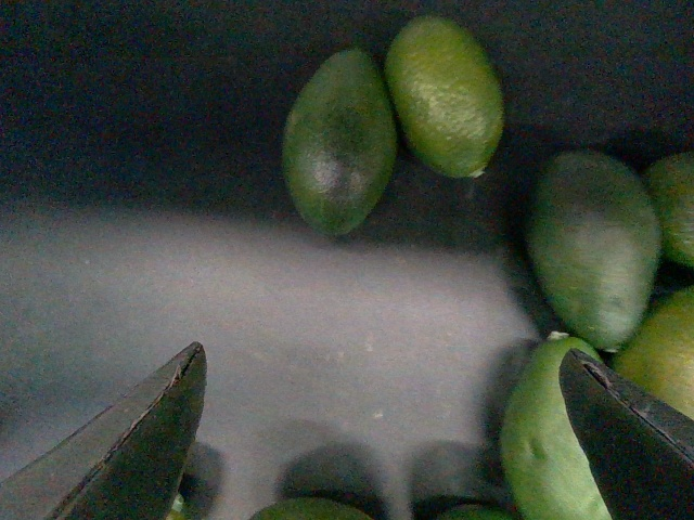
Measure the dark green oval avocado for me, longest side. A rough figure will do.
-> 4 inches
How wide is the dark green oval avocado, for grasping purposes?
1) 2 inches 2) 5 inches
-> 1
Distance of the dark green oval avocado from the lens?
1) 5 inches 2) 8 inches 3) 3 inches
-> 2
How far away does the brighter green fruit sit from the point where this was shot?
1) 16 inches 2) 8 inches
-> 2
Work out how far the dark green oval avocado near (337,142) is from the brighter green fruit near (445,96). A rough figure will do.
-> 2 inches
